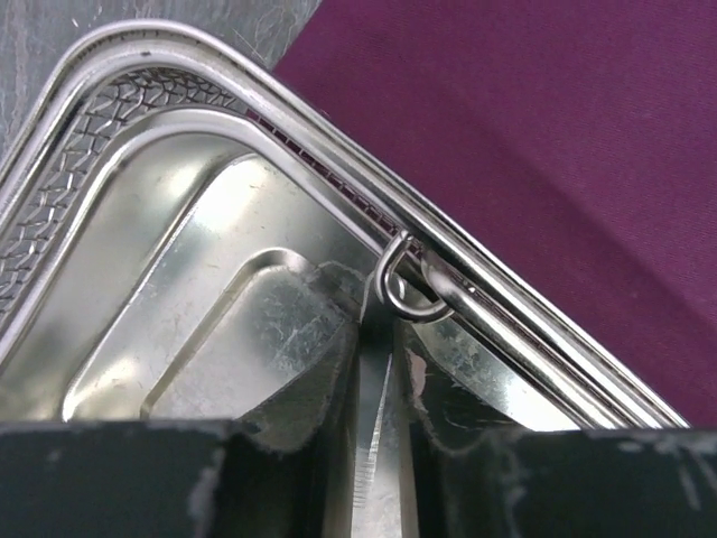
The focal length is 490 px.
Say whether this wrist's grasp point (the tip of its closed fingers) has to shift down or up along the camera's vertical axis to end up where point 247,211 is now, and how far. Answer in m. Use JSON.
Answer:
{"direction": "up", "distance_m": 0.037}

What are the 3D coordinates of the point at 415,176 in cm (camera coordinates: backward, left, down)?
(-14.7, -1.7, -2.8)

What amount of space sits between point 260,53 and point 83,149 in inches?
2.69

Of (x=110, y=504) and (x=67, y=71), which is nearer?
(x=110, y=504)

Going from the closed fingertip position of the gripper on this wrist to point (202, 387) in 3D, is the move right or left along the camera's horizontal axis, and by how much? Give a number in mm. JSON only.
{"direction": "left", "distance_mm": 60}

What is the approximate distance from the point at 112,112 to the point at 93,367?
0.113 meters

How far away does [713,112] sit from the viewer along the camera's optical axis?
0.128m

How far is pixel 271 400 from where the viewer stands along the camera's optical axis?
8.8cm

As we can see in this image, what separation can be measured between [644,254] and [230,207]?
128mm

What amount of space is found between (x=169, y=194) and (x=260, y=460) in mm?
127

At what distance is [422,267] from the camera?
0.088m

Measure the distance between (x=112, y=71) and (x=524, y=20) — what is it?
0.348 feet

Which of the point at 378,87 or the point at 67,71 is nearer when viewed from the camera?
the point at 67,71

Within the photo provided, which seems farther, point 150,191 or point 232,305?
point 232,305

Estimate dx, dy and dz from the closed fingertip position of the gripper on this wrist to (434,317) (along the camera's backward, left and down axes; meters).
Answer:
(0.058, -0.009, -0.010)

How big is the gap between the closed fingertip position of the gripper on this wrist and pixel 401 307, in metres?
0.060

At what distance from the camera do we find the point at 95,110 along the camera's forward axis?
0.315ft

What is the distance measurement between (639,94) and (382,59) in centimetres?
7.3

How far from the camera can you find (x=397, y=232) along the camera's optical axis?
3.52 inches

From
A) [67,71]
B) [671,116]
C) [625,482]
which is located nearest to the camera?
[625,482]

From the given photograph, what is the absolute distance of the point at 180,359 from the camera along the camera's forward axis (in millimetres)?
172

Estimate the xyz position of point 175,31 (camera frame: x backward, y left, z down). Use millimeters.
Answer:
(-81, 30, -39)

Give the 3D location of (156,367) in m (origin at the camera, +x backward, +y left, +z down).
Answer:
(-0.174, 0.071, 0.035)

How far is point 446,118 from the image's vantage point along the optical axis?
0.464 feet

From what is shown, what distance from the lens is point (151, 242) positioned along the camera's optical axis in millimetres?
158

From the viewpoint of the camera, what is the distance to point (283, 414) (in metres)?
0.080

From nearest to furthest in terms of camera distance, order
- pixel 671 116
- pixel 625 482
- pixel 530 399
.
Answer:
pixel 625 482 → pixel 671 116 → pixel 530 399
